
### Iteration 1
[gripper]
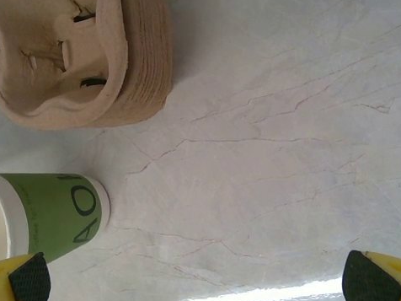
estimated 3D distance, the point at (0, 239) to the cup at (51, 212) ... 4 cm.

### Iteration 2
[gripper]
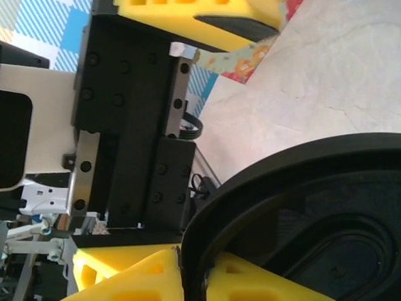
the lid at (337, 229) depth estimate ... 9 cm.
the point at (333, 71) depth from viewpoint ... 47 cm.
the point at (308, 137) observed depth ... 48 cm.

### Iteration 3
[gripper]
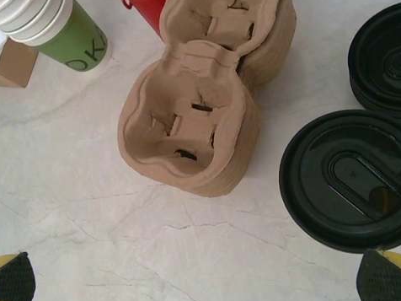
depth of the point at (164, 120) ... 31 cm.
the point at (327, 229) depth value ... 20 cm.
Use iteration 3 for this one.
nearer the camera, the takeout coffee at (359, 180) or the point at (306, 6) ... The takeout coffee at (359, 180).

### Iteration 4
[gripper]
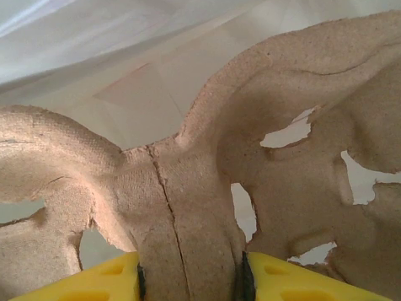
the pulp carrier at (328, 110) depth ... 11 cm.
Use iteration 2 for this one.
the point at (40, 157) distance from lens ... 15 cm.

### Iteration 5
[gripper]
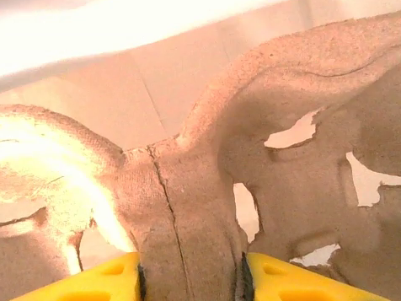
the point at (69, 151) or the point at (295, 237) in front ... The point at (69, 151).
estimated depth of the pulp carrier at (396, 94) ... 12 cm.
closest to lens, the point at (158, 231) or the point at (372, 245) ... The point at (158, 231).
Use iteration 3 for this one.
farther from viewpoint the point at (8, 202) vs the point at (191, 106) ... The point at (8, 202).
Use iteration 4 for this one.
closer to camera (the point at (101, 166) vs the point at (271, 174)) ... The point at (101, 166).
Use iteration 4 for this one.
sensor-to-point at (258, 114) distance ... 10 cm.
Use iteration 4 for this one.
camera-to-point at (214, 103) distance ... 8 cm.
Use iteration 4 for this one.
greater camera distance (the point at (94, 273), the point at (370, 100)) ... The point at (370, 100).
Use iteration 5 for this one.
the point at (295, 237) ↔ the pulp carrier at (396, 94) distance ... 6 cm.
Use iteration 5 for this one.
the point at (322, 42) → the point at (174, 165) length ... 5 cm.
